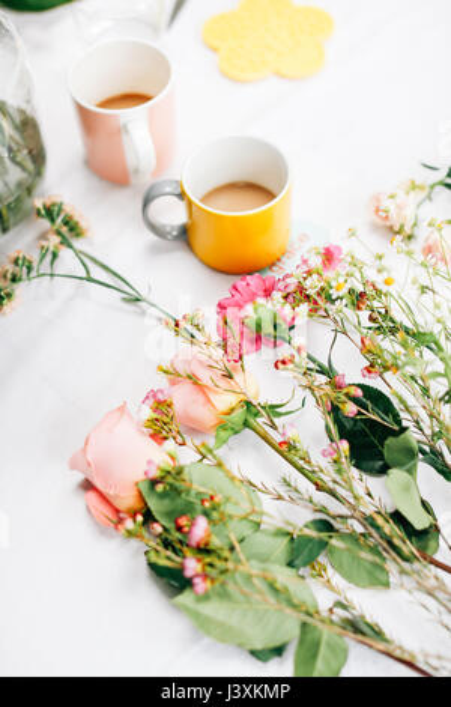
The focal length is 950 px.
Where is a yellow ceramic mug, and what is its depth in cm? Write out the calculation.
Position in the image: (223, 226)
Edge pixels: (196, 254), (271, 145)
Apparent span = √((271 - 196)² + (254 - 145)²) = 132 px
Actual span ≈ 10.7 cm
Depth = focal length × actual span / apparent span = 950 × 10.7 / 132 = 77.0 cm
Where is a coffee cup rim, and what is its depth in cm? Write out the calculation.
Position in the image: (236, 212)
Edge pixels: (181, 181), (290, 173)
Apparent span = √((290 - 181)² + (181 - 173)²) = 109 px
Actual span ≈ 8.5 cm
Depth = focal length × actual span / apparent span = 950 × 8.5 / 109 = 74.1 cm
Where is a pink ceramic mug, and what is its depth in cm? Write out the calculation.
Position in the image: (125, 127)
Edge pixels: (116, 39), (134, 182)
Apparent span = √((134 - 116)² + (182 - 39)²) = 144 px
Actual span ≈ 12.5 cm
Depth = focal length × actual span / apparent span = 950 × 12.5 / 144 = 82.5 cm
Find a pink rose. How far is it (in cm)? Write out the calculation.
Position in the image: (116, 464)
Edge pixels: (107, 524), (125, 403)
Apparent span = √((125 - 107)² + (524 - 403)²) = 122 px
Actual span ≈ 8.3 cm
Depth = focal length × actual span / apparent span = 950 × 8.3 / 122 = 64.6 cm
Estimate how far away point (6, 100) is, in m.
0.767
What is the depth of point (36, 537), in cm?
67.7
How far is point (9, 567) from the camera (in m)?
0.667
